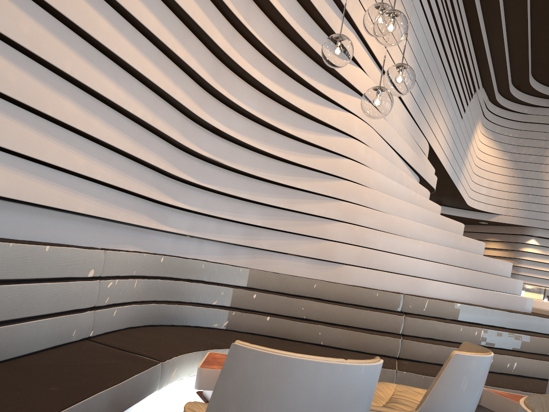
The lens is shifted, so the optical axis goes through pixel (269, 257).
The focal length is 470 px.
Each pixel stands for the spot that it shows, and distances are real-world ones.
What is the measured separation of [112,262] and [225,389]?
1.63 m

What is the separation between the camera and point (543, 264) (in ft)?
36.6

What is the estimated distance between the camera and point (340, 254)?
4.14m

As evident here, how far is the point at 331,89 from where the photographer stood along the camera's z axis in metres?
3.72

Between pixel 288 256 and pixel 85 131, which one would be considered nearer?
pixel 85 131

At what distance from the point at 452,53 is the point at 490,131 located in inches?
180

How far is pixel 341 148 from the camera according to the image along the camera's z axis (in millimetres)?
3984

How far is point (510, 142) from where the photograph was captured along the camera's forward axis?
10.8m

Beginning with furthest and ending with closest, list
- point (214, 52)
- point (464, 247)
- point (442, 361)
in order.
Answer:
point (464, 247)
point (442, 361)
point (214, 52)

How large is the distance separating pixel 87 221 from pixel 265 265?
5.61ft

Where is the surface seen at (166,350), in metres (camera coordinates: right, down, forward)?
(-0.61, 0.56, 2.83)

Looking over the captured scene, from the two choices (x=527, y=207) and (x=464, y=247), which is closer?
(x=464, y=247)

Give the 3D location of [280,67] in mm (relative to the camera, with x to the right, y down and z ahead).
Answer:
(78, -1328, 3317)

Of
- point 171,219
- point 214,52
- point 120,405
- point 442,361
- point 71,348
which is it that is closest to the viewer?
point 120,405

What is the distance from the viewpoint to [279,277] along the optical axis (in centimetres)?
403

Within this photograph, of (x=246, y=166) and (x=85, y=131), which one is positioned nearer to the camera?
(x=85, y=131)

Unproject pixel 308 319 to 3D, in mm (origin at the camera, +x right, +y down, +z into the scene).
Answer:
(341, 541, 4071)

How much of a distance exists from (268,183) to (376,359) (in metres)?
2.43

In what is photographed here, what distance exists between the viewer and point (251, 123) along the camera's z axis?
11.2 feet

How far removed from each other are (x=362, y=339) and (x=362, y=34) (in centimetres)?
245

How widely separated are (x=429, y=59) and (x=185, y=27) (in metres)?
4.07

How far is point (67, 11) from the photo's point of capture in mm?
1812

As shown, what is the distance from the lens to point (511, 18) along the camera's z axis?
7.81m
